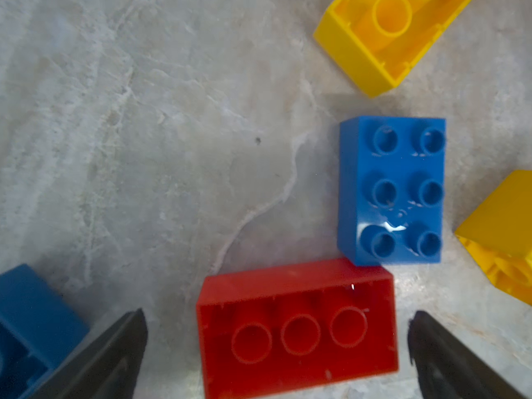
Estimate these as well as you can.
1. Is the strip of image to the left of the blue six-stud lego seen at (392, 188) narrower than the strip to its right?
No
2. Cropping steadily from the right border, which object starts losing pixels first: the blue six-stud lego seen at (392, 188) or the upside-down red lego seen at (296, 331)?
The blue six-stud lego
